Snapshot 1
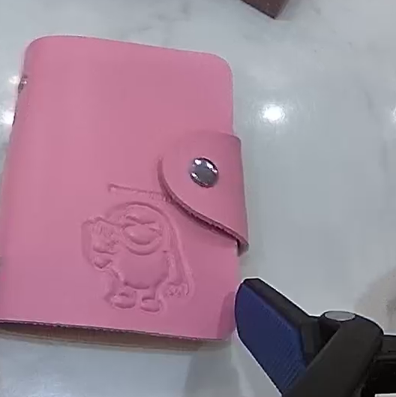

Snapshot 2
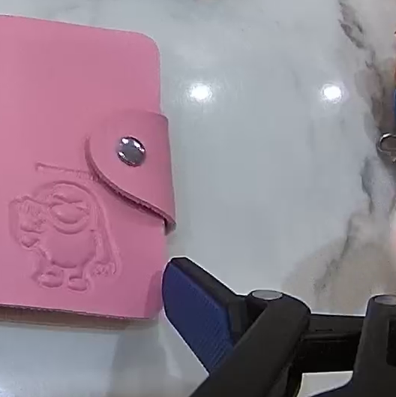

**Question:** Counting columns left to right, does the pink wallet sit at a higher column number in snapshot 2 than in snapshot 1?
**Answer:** no

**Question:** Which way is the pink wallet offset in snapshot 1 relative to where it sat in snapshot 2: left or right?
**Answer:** right

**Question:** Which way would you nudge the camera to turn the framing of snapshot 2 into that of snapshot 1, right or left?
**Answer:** left

